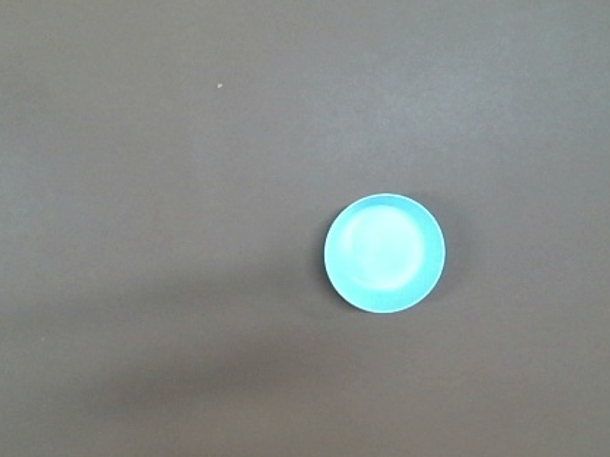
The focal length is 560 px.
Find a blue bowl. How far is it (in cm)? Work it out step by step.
Position in the image: (385, 241)
Opposite edges: (325, 253), (444, 253)
Apparent size = 444 - 325 = 119 px
Real size ~ 12.1 cm
Depth = focal length * real size / apparent size = 560 * 12.1 / 119 = 56.9 cm
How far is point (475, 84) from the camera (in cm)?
55.9
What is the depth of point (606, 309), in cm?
59.0
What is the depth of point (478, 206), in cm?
58.1
